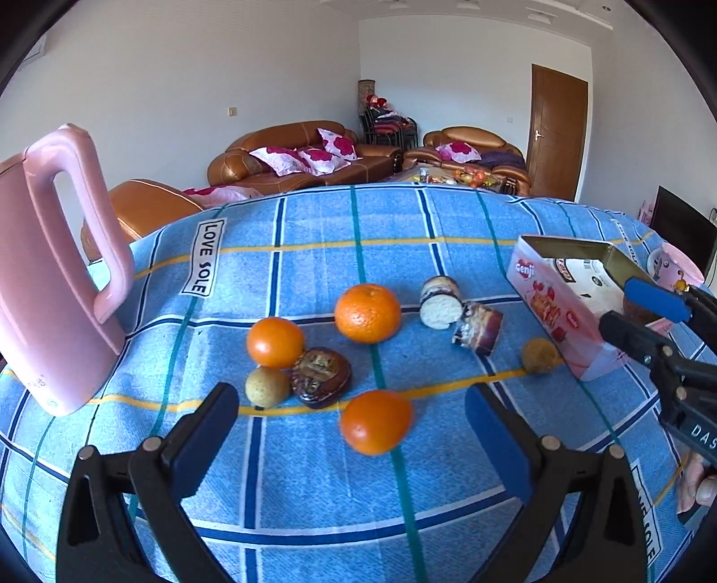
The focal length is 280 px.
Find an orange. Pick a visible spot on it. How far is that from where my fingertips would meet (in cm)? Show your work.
Where the fingertips would meet: at (350, 378), depth ≈ 13.1 cm
Orange: at (367, 312), depth ≈ 17.9 cm
Ahead = object depth - fingertip depth = 17.9 - 13.1 = 4.8 cm
Right of the fingertips ≈ 1.1 cm
Down from the fingertips ≈ -3.1 cm
Straight-line distance = √(ahead² + right² + down²) = √(4.8² + 1.1² + (-3.1)²) = 5.8 cm
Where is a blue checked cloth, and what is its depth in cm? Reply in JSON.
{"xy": [290, 505], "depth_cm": 10.9}
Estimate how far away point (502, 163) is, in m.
2.56
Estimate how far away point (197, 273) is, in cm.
24.3
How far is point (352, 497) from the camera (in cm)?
11.3
